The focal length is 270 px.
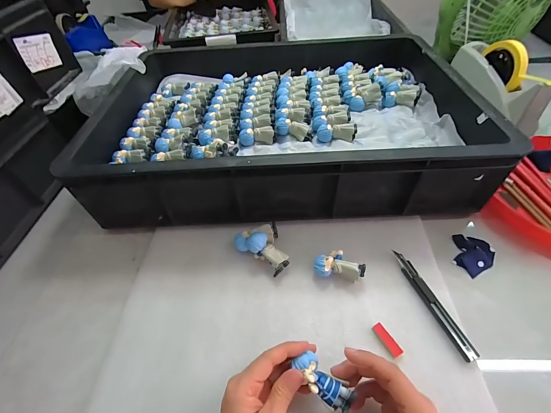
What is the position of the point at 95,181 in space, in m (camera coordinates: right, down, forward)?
(-0.226, -0.032, 0.339)

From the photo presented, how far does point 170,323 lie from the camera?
0.325 metres

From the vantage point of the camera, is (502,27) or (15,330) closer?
(15,330)

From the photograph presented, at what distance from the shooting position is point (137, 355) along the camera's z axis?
11.95 inches

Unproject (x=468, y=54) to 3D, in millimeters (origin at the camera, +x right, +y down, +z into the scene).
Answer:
(405, -318, 571)

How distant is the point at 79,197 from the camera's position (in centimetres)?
36.6

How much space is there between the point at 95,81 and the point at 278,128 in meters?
0.315

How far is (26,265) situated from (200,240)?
0.865ft

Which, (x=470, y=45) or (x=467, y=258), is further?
(x=470, y=45)

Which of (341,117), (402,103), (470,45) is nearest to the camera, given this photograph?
(341,117)

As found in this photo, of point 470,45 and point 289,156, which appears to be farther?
point 470,45

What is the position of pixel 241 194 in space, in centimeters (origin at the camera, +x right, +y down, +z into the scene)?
(-4.7, -1.7, 37.1)

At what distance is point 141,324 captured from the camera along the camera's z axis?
32.6 cm

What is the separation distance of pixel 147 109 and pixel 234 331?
0.420 metres

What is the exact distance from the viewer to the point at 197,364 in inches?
11.69

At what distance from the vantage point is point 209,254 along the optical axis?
15.31 inches

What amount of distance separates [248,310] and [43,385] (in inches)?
8.99

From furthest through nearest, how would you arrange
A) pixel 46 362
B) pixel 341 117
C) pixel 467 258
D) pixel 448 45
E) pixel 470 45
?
pixel 448 45, pixel 470 45, pixel 341 117, pixel 467 258, pixel 46 362

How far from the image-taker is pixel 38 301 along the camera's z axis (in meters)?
0.358

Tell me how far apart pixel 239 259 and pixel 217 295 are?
2.26 inches

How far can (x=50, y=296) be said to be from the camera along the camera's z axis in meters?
0.365

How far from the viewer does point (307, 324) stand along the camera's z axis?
0.317m

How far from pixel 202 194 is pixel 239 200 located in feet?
0.175
